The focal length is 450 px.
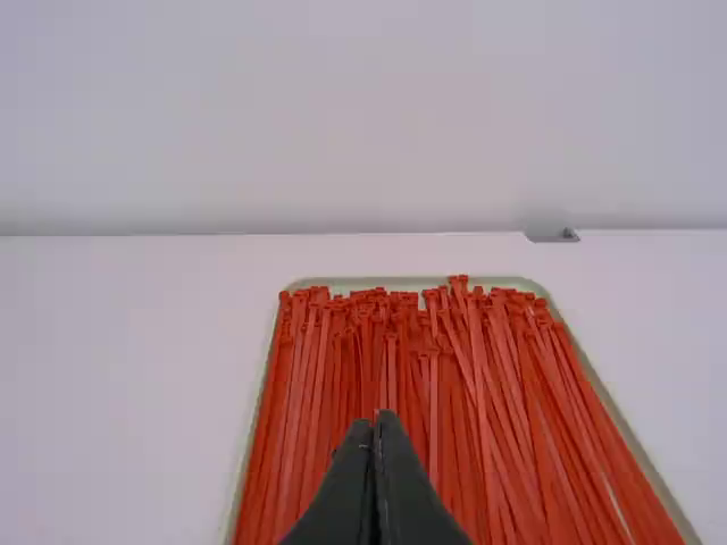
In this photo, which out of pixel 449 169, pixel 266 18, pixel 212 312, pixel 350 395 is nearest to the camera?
pixel 350 395

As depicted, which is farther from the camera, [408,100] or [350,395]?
[408,100]

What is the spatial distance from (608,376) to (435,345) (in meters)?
0.14

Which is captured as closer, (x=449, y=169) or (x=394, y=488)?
(x=394, y=488)

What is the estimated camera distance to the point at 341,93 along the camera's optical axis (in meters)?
0.50

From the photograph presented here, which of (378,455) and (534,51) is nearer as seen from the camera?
(378,455)

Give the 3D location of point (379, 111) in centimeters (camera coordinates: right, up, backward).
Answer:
(0.8, 19.0, -51.0)

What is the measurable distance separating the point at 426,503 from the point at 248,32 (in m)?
0.51

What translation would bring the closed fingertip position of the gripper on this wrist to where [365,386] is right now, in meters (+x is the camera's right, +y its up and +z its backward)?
(-0.007, -0.048, -0.240)

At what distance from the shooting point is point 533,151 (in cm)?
54.3

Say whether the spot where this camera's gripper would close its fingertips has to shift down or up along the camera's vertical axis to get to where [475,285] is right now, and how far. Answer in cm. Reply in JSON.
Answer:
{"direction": "up", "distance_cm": 2.5}

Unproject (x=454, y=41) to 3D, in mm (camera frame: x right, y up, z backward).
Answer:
(88, 253, -474)

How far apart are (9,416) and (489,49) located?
1.792 ft

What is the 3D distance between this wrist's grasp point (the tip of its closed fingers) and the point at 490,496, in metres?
0.21

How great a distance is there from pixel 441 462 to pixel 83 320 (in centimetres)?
34.4

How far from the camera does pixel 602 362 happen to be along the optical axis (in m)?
0.37

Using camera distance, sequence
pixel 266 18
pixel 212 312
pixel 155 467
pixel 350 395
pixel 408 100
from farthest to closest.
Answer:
pixel 408 100
pixel 266 18
pixel 212 312
pixel 350 395
pixel 155 467

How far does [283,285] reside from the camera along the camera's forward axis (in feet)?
1.52

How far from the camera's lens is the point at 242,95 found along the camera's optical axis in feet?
1.62

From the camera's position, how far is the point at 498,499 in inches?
10.45

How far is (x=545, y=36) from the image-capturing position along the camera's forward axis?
0.47 metres

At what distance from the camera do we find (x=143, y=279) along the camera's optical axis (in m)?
0.47

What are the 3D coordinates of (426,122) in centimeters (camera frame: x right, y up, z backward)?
(6.2, 18.1, -51.8)

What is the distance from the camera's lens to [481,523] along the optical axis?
0.25 meters

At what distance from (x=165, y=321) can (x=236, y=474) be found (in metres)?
0.19

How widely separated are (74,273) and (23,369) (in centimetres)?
14.8

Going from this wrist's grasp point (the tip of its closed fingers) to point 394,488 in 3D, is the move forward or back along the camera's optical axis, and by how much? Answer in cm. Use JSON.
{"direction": "back", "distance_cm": 3.2}
